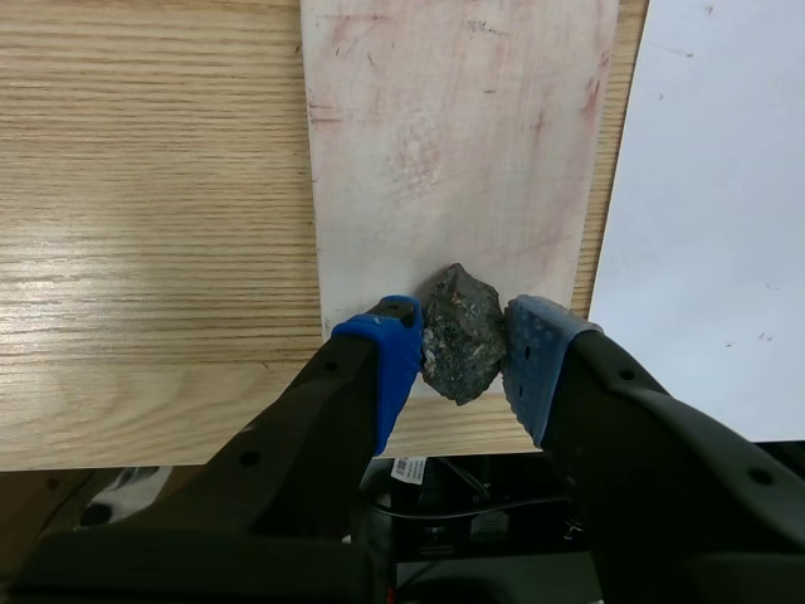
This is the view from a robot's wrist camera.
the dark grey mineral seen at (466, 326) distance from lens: 13 cm
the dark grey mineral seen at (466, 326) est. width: 2 cm
